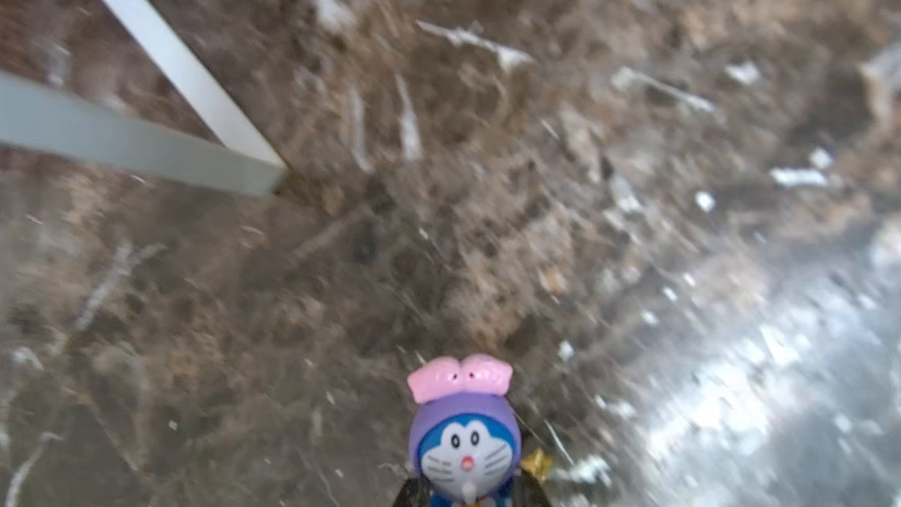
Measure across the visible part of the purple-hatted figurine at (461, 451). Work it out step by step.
Real size ≈ 2.8 cm
Edge pixels: (408, 454), (520, 448)
Apparent size = √((520 - 408)² + (454 - 448)²) = 112 px
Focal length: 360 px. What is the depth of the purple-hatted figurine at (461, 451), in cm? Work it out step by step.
Distance from the camera = focal length · real size / apparent size = 360 · 2.8 / 112 = 9.0 cm
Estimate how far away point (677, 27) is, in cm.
9.1
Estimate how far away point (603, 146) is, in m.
0.098
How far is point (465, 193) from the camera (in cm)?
10.8
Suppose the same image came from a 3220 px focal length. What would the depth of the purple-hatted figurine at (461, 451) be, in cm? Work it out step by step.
Distance from the camera = focal length · real size / apparent size = 3220 · 2.8 / 112 = 80.5 cm
